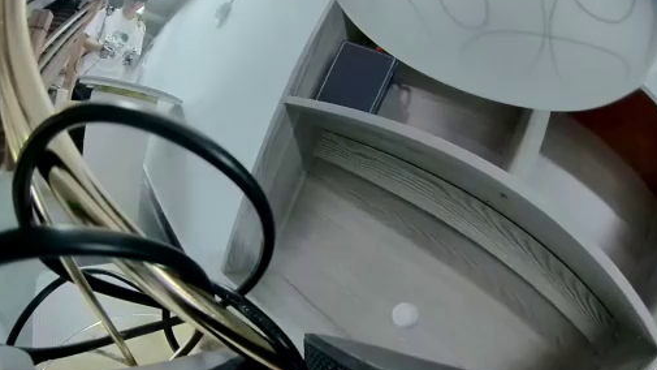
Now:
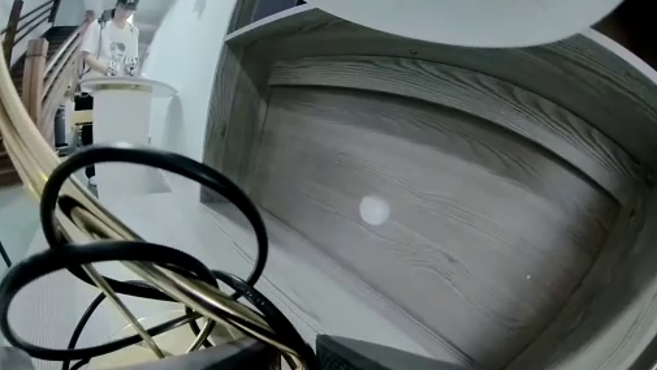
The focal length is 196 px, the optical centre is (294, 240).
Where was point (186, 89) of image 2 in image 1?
[193, 101]
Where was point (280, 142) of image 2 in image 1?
[316, 221]
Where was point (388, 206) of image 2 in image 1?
[417, 315]
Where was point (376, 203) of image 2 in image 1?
[408, 311]
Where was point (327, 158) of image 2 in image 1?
[367, 257]
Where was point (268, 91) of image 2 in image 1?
[311, 162]
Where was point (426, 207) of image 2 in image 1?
[448, 324]
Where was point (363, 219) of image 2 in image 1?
[393, 320]
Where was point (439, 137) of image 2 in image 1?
[475, 273]
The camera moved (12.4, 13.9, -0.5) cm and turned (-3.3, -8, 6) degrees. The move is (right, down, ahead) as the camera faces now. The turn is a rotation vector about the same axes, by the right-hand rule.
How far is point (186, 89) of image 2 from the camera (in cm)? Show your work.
Same point in image 1: (193, 101)
Lens distortion: too large to triangulate
Depth: about 84.5 cm
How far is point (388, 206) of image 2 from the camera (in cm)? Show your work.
Same point in image 1: (417, 315)
Lens distortion: too large to triangulate
Depth: about 27.4 cm
